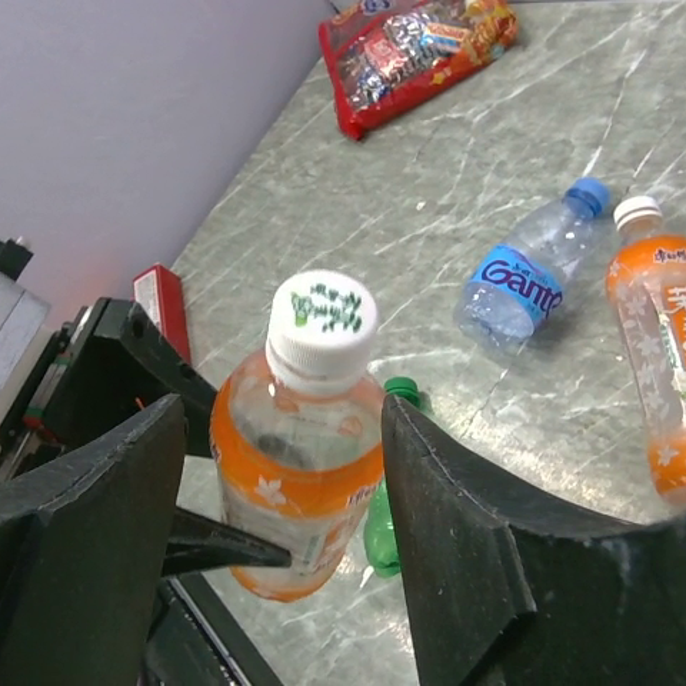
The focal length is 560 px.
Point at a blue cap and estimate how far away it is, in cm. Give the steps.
Pixel: (586, 189)
Endpoints: (574, 181), (606, 205)
Size in pixels = √((606 − 574)² + (205 − 181)²) = 40 px
Real size ≈ 3.2 cm
Distance = focal length × real size / size in pixels = 560 × 3.2 / 40 = 44.8 cm
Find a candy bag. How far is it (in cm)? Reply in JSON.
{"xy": [396, 53], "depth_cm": 64.1}
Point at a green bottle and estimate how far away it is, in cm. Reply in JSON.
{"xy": [380, 543], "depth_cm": 39.4}
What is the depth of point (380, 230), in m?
0.606
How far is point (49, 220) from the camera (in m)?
0.710
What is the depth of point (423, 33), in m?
0.626
